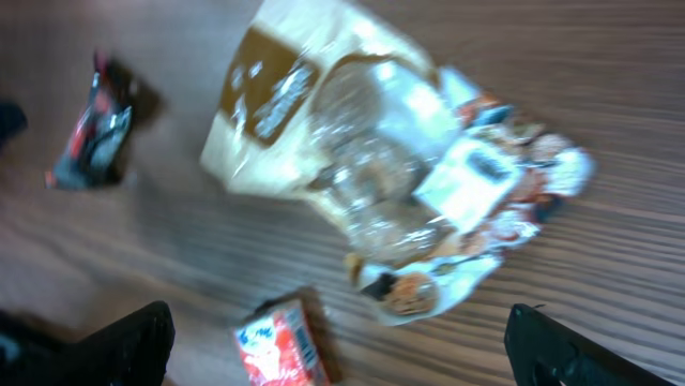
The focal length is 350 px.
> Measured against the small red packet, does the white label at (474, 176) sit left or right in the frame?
right
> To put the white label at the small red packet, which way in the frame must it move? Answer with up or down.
down
